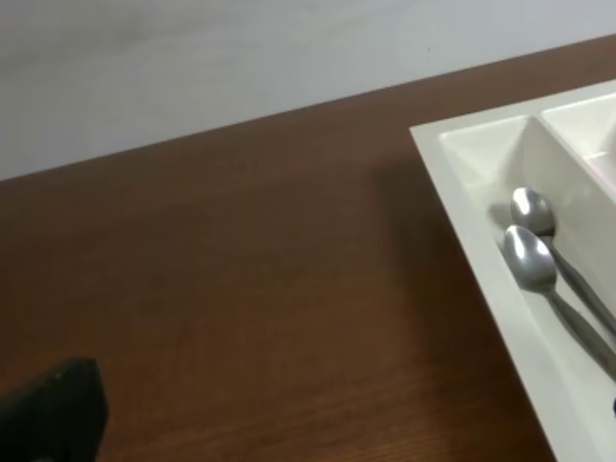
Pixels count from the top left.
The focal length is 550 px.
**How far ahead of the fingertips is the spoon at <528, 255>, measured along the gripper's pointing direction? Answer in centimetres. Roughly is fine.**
20

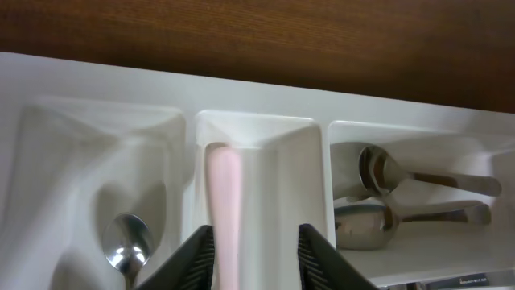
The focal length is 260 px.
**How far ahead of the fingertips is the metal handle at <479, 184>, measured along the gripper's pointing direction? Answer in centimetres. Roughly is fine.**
14

